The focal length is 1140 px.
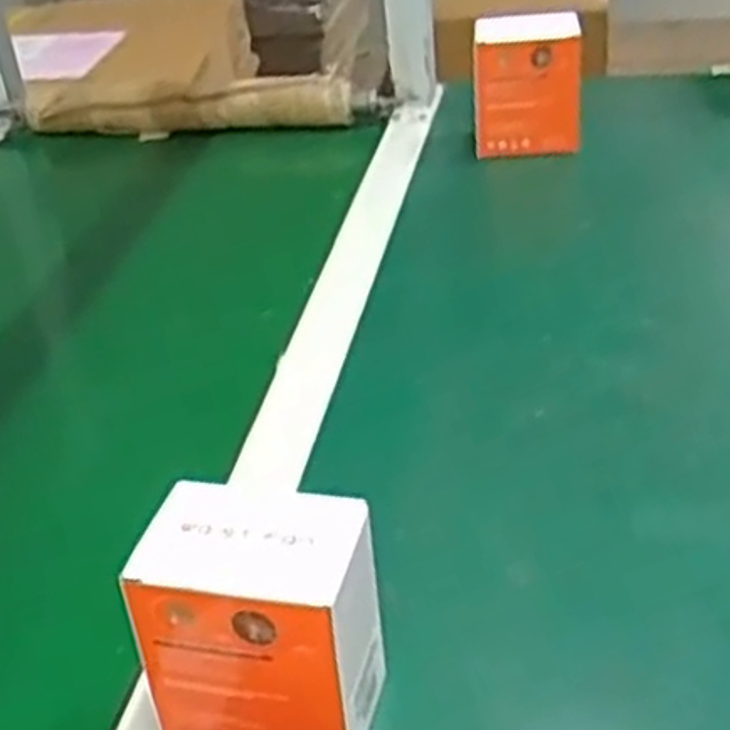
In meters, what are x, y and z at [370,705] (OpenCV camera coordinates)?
(0.003, 0.148, 0.492)

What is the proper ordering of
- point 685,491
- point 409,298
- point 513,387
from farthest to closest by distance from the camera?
point 409,298, point 513,387, point 685,491

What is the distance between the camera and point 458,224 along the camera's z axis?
92.7 cm

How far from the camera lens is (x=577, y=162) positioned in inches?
39.39

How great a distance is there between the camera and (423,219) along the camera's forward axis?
92.7cm

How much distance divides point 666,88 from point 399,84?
0.256m

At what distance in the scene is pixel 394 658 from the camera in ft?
1.744

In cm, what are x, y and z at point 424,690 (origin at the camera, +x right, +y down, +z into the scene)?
(2.7, 14.8, 51.5)

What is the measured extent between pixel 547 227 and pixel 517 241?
3.2 cm

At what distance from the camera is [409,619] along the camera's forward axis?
1.817ft

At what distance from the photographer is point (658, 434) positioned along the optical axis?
26.12 inches

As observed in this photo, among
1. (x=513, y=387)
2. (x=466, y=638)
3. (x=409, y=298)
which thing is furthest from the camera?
(x=409, y=298)

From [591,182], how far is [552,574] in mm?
486

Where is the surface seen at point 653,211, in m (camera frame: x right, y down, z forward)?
(0.226, -0.120, 0.914)

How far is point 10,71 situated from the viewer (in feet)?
3.942

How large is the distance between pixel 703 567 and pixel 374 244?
1.331 ft

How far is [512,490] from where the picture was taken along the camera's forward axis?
631 mm

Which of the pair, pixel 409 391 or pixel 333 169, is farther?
pixel 333 169

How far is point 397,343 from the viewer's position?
762 mm

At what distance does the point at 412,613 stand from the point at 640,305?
31.4 cm

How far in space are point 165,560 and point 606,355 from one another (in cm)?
37.9

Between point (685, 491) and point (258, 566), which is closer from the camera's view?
point (258, 566)

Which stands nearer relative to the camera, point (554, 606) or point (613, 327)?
point (554, 606)
